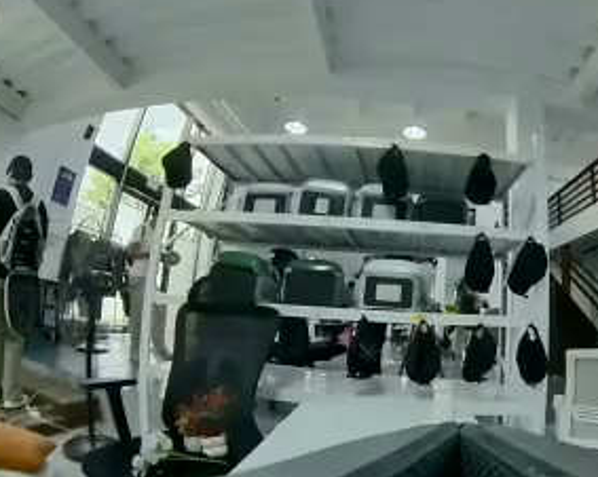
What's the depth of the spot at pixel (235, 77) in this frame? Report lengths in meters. 2.654 m
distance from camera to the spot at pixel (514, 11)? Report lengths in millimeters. 1473 mm
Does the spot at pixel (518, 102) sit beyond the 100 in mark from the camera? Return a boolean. False
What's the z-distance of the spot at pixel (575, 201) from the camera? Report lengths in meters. 4.003 m
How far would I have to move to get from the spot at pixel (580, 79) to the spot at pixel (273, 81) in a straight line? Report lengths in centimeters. 232.2 cm
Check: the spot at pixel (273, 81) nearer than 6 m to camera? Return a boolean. True
